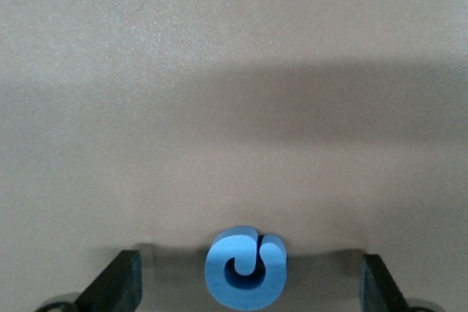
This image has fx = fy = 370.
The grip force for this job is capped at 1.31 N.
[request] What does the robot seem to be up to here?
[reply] Possibly picking up or placing a small object
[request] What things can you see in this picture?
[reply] A small curled blue object and two dark gripper fingers over a plain greyish surface.
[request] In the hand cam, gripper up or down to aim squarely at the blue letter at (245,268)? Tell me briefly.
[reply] In the picture, up.
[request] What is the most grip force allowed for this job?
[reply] 1.31 N
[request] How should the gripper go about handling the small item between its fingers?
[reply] Center the fingers around it and close gently on its outer sides so it doesn't slip or twist.
